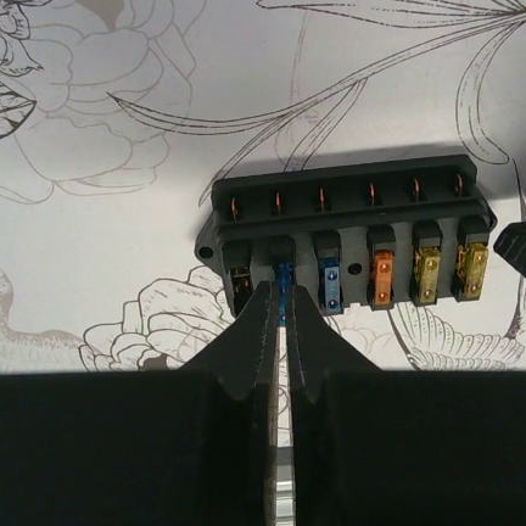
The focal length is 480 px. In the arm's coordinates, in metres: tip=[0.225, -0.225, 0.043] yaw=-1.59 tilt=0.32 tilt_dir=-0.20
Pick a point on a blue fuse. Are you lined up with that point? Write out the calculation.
Blue fuse: at (330, 267)
Where the gripper would land: (268, 271)
Gap right in the image ≈ 0.021 m
Gap up in the image ≈ 0.004 m
Image right, in the arm's axes = (cos(yaw), sin(yaw)) = (cos(-1.59), sin(-1.59)) = (-0.019, -1.000)
Image up, in the arm's axes = (-sin(yaw), cos(yaw)) = (1.000, -0.019)
Move = gap right * image right + gap up * image up = 0.021 * (-0.019, -1.000) + 0.004 * (1.000, -0.019) = (0.004, -0.021) m
Target = tip + move = (0.225, -0.225) + (0.004, -0.021) = (0.229, -0.246) m
Distance to move = sqrt(0.004^2 + (-0.021)^2) = 0.021 m
Lined up (within 0.02 m)? 0.021 >= 0.02, so no
